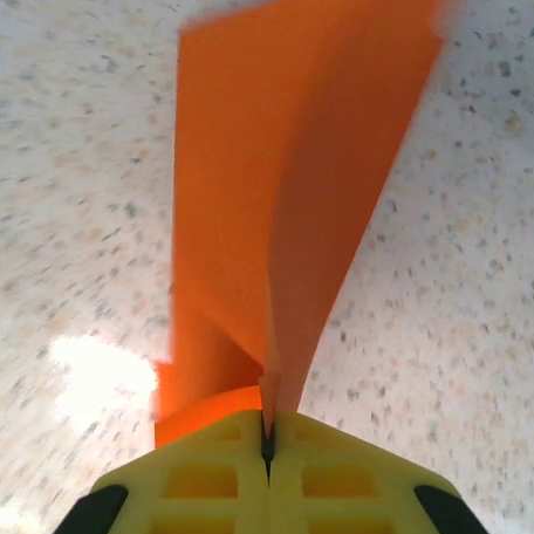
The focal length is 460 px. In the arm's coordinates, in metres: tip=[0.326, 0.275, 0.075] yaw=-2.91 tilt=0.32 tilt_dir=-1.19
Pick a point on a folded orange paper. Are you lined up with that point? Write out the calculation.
Folded orange paper: pixel (285, 168)
Spot straight below the gripper: (277, 339)
Gap right in the image ~ 0.002 m
Gap up in the image ~ 0.058 m
Image right, in the arm's axes = (cos(yaw), sin(yaw)) = (cos(-2.91), sin(-2.91)) = (-0.973, -0.230)
Image up, in the arm's axes = (-sin(yaw), cos(yaw)) = (0.230, -0.973)
Move = gap right * image right + gap up * image up = 0.002 * (-0.973, -0.230) + 0.058 * (0.230, -0.973) = (0.011, -0.057) m
Target = tip + move = (0.326, 0.275) + (0.011, -0.057) = (0.337, 0.218) m
Length of the move = sqrt(0.011**2 + (-0.057)**2) = 0.058 m
Lined up (within 0.02 m)? 0.058 >= 0.02, so no
